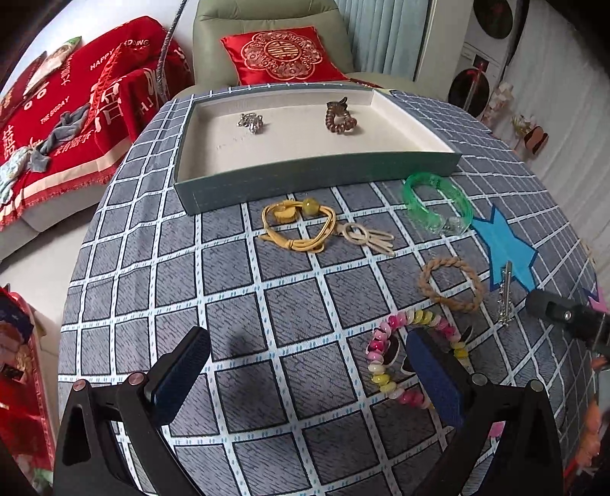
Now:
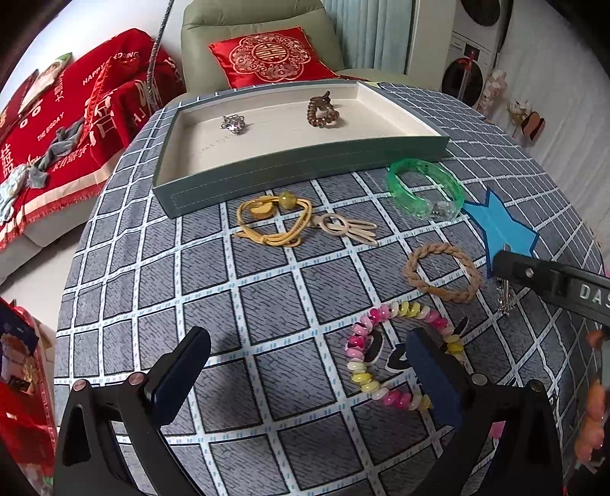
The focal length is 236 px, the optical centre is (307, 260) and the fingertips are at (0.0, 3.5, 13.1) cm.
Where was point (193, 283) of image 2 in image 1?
[216, 284]
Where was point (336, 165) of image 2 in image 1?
[355, 174]
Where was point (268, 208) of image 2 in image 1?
[291, 213]
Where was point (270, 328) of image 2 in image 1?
[296, 331]
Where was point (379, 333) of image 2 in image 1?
[395, 338]
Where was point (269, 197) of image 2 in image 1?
[292, 201]
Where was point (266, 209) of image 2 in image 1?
[290, 213]
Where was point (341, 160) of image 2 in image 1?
[360, 170]
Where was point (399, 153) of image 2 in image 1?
[414, 166]
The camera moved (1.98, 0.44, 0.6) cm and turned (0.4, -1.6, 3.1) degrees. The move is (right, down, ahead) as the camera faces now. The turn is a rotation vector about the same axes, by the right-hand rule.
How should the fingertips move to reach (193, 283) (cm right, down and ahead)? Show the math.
In image 1: (216, 284)
Lens distortion: too large to triangulate
Estimated depth ≈ 14.1 cm
Right of the camera ≈ -7.5 cm
Down from the camera ≈ 1.5 cm
Offset = (right, down, depth) - fingertips = (-7.5, 1.5, 14.1) - (0.0, 3.5, 13.1) = (-7.5, -2.0, 1.0) cm
Between the fingers? no
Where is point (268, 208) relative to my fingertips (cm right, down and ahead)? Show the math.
In image 1: (291, 213)
Lens distortion: small
Corrected for the turn = (291, 213) rotated by (-0.4, 1.6, -3.1) degrees = (295, 216)
Shift in x = 295 - 268 = 27 px
Pixels from centre = 295 - 307 = -12 px
Depth = (focal length * move right - pixels from centre * move ahead) / shift = (236 * 1.98 - (-12) * 0.6) / 27 = (467.28 - (-7.2)) / 27 = 474.48 / 27 = 17.6 cm
Right of the camera ≈ -3.0 cm
Down from the camera ≈ -4.0 cm
Offset = (right, down, depth) - fingertips = (-3.0, -4.0, 17.6) - (0.0, 3.5, 13.1) = (-3.0, -7.5, 4.5) cm
Between the fingers? no
